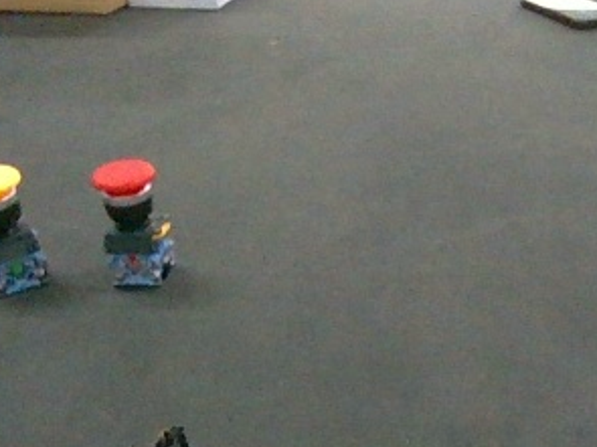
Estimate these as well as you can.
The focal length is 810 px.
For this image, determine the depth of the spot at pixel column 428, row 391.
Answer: ~440 mm
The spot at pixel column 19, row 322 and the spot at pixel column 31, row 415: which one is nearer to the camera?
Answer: the spot at pixel column 31, row 415
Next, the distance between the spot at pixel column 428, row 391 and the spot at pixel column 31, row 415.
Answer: ~211 mm
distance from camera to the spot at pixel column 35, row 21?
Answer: ~1231 mm
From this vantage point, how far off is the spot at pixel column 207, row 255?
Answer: ~595 mm
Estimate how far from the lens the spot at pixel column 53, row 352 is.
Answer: ~504 mm
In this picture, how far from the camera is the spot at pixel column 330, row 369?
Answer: ~465 mm
